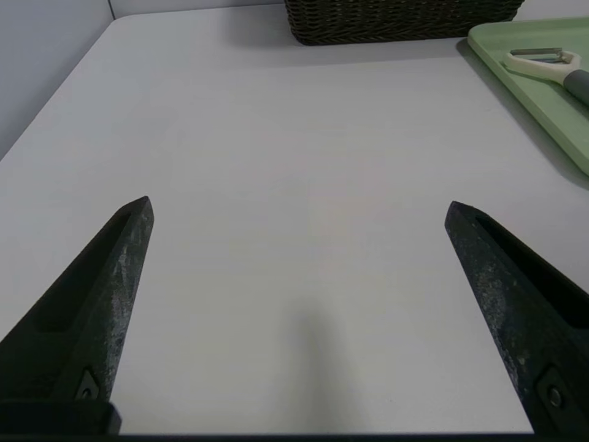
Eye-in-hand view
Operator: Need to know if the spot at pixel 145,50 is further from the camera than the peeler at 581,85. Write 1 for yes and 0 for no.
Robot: 1
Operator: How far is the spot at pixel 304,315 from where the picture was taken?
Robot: 19.8 centimetres
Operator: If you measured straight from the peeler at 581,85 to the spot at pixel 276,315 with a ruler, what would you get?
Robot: 30.7 centimetres
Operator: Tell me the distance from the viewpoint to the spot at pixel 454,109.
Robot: 33.1 centimetres
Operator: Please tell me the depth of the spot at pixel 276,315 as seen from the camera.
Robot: 19.8 centimetres
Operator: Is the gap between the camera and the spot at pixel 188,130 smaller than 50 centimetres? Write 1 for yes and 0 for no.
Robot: 1
